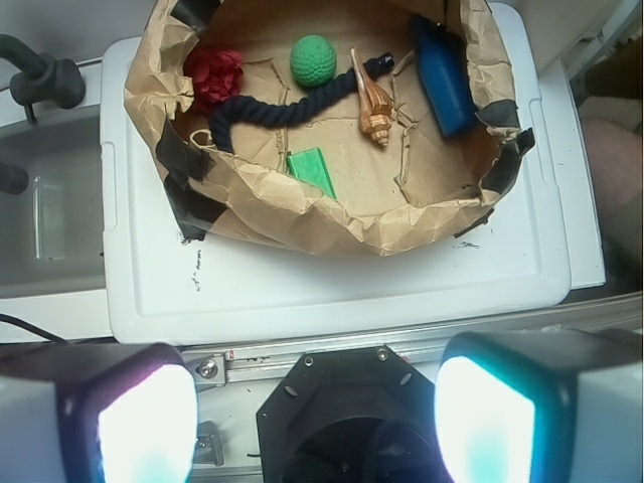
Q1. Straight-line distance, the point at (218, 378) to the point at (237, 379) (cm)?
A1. 1.6 centimeters

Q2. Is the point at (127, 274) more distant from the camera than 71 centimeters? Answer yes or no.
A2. No

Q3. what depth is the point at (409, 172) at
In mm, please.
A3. 295 millimeters

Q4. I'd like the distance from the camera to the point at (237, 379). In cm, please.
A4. 28.6 centimeters

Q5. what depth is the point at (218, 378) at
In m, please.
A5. 0.283 meters

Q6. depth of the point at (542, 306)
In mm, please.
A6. 284 millimeters

